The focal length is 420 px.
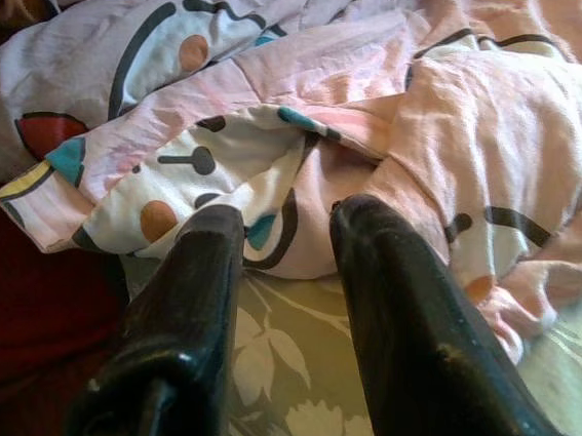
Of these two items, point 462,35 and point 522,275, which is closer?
point 522,275

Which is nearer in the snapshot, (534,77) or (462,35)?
(534,77)

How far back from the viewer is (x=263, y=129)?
278 mm

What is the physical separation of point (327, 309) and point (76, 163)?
0.687ft

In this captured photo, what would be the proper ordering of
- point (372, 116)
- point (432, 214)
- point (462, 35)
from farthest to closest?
1. point (462, 35)
2. point (372, 116)
3. point (432, 214)

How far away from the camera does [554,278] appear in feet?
0.821

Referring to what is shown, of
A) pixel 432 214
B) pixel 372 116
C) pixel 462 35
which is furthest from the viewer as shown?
pixel 462 35

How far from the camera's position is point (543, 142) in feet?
0.823

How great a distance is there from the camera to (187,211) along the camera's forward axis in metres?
0.262

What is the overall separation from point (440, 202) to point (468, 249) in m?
0.032

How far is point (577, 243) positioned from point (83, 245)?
1.001 ft

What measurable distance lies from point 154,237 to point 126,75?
152mm

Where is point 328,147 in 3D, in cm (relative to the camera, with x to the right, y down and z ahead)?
(2.5, -4.8, 28.1)

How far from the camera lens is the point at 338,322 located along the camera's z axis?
260 millimetres

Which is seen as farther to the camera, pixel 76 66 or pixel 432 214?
pixel 76 66

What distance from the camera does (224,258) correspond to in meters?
0.070

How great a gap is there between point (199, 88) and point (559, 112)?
262 mm

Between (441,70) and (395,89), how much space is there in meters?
0.107

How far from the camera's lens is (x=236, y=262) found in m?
0.077

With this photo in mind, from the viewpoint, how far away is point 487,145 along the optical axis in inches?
9.64

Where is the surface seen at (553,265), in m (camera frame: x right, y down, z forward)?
(0.156, 0.028, 0.249)

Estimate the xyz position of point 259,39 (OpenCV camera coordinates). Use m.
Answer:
(-0.031, -0.168, 0.383)

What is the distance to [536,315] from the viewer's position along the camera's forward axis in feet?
0.809
